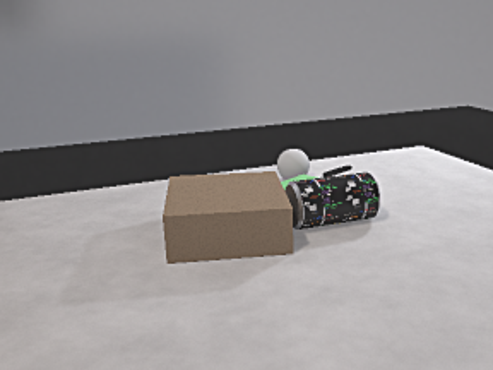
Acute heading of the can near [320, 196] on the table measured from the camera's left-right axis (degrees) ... 16
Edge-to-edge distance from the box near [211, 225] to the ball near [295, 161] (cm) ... 11.7
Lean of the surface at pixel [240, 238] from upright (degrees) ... 0
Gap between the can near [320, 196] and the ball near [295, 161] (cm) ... 13.9
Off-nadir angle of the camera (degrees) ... 72
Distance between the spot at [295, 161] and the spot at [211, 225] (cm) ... 30.6
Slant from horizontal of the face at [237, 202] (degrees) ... 1
